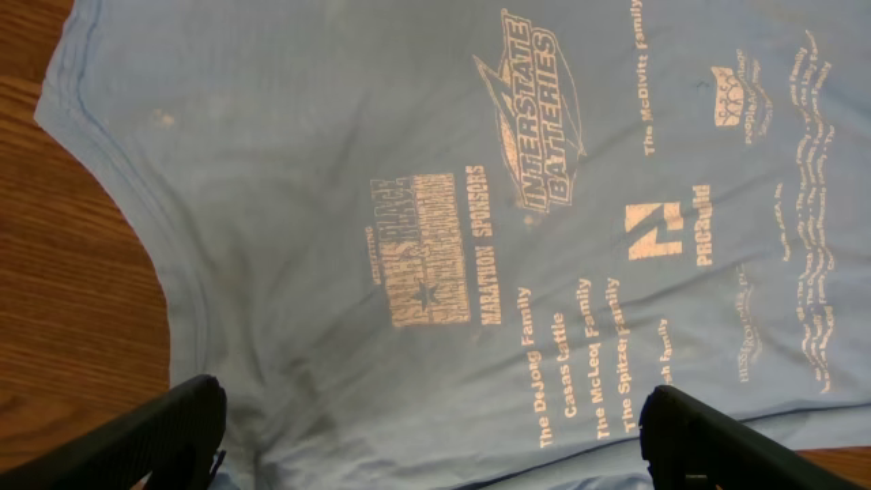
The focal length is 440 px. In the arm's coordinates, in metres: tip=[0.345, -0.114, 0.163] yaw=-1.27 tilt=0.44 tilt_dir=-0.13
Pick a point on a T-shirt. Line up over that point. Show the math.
T-shirt: at (494, 210)
Going straight down, the gripper lands at: (381, 287)
Offset right in the image ≈ 0.065 m
Offset up in the image ≈ 0.046 m
Image right, in the arm's axes = (cos(yaw), sin(yaw)) = (cos(-1.27), sin(-1.27)) = (0.296, -0.955)
Image up, in the arm's axes = (-sin(yaw), cos(yaw)) = (0.955, 0.296)
Move = offset right × image right + offset up × image up = 0.065 × (0.296, -0.955) + 0.046 × (0.955, 0.296) = (0.063, -0.048) m
New position = tip + move = (0.345, -0.114) + (0.063, -0.048) = (0.408, -0.162) m
Distance to move = √(0.063² + (-0.048)²) = 0.079 m
Lined up before the move (within 0.02 m)? 0.079 ≥ 0.02, so no
